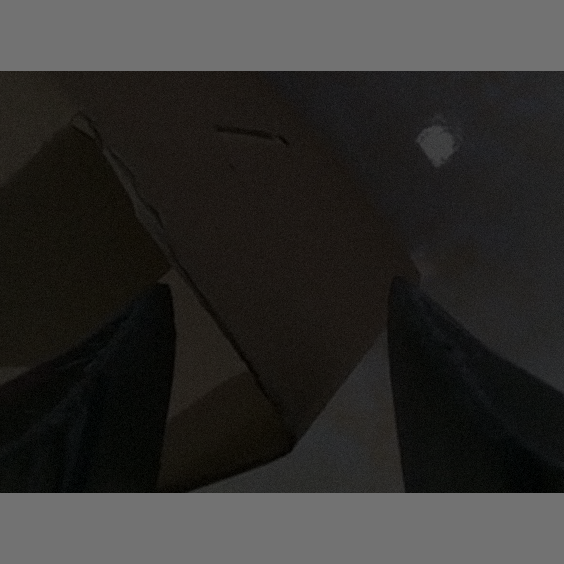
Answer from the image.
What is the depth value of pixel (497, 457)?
It's roughly 74 mm from the lens.
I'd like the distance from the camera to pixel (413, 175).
Close to 303 mm.
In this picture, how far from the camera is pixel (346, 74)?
307 mm, roughly.
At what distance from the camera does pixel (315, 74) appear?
Maybe 311 mm.
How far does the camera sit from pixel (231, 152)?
The camera is 188 mm from pixel (231, 152).
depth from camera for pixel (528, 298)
It's roughly 295 mm from the lens.
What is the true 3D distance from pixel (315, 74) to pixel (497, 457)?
Looks like 259 mm.
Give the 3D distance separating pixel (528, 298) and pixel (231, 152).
I get 158 mm.
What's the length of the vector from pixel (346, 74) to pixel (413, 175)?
I'd say 51 mm.
